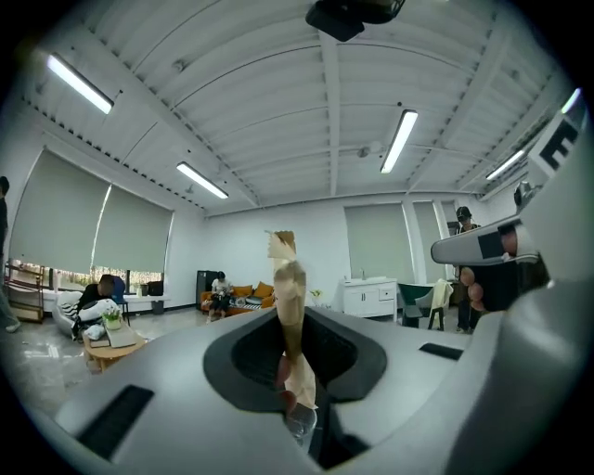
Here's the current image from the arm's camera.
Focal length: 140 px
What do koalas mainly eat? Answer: Eucalyptus leaves
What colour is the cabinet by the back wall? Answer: White
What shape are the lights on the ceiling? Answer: Long, straight bars
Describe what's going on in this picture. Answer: A fisheye view shows a bright room with a few people in it, some seated and some standing around the edges. In the foreground, grey gripper parts surround a crumpled, tan, paper-like item. Behind it are furniture, a white cabinet and large windows with their blinds down.
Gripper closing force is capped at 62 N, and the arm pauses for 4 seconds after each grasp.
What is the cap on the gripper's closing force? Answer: The gripper's closing force is capped at 62 N.
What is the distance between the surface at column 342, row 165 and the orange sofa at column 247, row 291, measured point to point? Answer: Around 3.27 m.
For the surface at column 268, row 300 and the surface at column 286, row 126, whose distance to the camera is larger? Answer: The surface at column 268, row 300.
